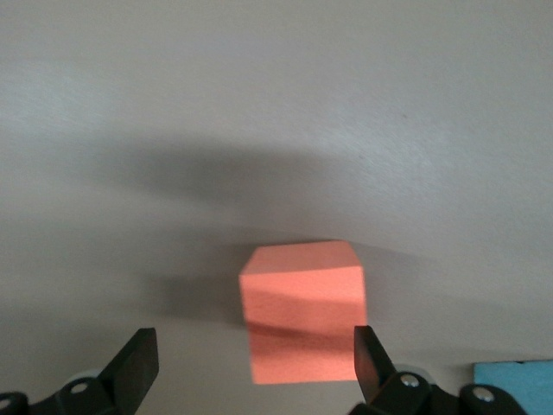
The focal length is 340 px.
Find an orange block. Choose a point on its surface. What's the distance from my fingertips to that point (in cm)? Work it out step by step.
Where the fingertips would meet: at (256, 330), depth ≈ 16.4 cm
Orange block: at (302, 290), depth ≈ 16.1 cm
Forward = object depth - fingertip depth = 16.1 - 16.4 = -0.3 cm
Right of the fingertips ≈ 2.3 cm
Down from the fingertips ≈ -2.1 cm
Total distance = √(forward² + right² + down²) = √((-0.3)² + 2.3² + (-2.1)²) = 3.1 cm
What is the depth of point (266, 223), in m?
0.220
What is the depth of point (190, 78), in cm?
21.2
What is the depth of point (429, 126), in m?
0.204
